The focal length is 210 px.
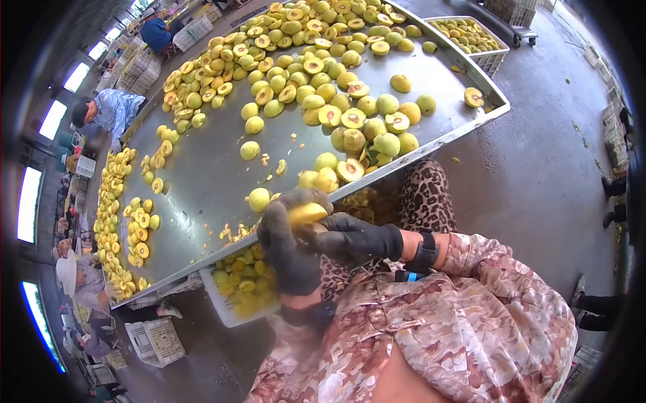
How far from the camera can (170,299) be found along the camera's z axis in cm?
103.9

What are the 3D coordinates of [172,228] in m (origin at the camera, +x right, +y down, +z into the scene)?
(-0.566, 0.109, 0.595)

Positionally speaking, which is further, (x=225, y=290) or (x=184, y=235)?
(x=225, y=290)

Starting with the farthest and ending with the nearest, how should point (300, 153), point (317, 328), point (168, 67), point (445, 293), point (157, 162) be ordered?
point (168, 67) → point (157, 162) → point (300, 153) → point (317, 328) → point (445, 293)

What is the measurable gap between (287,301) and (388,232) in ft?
0.604

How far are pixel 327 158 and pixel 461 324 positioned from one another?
1.438 feet

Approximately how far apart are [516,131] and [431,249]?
118.1 cm

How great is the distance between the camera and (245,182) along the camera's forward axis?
1.843ft

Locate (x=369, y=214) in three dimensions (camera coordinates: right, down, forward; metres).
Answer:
(0.146, 0.057, 0.725)

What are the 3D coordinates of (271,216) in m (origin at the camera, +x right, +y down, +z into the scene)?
(-0.067, 0.021, 0.242)

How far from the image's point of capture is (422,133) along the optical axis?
1.576 feet

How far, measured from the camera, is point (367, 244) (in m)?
0.275

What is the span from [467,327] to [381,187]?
0.658 meters

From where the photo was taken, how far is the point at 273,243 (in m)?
0.254

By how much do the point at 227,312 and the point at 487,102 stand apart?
4.028 ft

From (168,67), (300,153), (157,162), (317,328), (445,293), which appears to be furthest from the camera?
(168,67)

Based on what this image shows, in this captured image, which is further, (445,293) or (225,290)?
(225,290)

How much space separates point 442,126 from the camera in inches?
18.81

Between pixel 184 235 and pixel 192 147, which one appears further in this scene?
pixel 192 147

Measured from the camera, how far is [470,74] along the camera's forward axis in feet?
1.543

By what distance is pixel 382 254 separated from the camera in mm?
288

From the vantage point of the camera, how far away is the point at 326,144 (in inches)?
20.78

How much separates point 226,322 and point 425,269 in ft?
2.435
